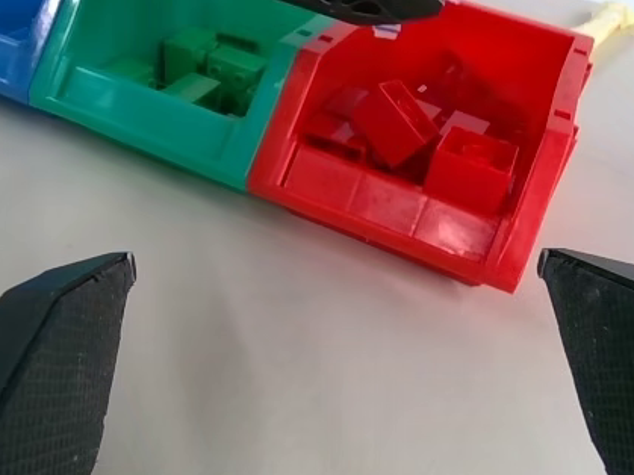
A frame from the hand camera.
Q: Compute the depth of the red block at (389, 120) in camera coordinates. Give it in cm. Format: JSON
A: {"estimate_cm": 25}
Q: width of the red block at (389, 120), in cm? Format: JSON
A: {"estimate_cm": 3}
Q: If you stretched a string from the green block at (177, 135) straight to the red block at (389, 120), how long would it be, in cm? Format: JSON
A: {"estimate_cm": 9}
